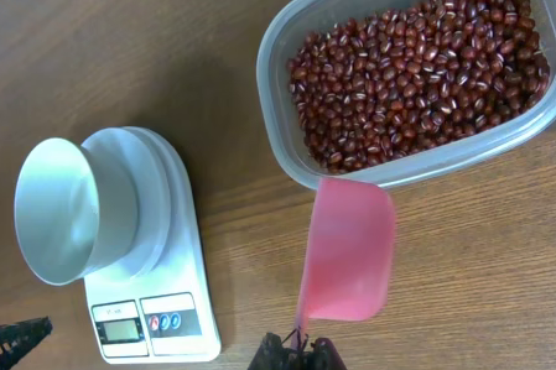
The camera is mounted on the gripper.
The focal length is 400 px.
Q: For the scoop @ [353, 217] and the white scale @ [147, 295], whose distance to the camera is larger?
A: the white scale
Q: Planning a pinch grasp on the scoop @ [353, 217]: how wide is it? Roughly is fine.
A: 1 inch
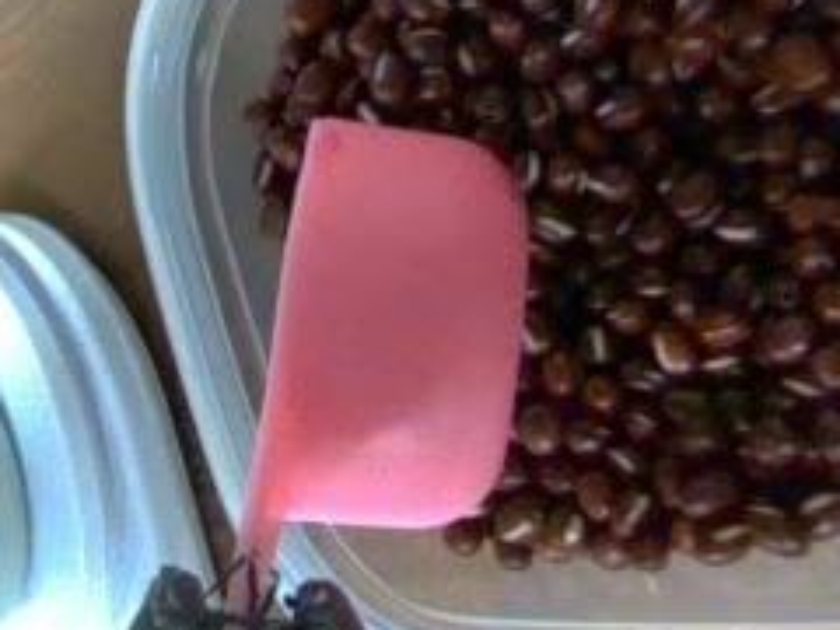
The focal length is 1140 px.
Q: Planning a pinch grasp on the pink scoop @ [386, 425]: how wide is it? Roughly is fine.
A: 1 inch
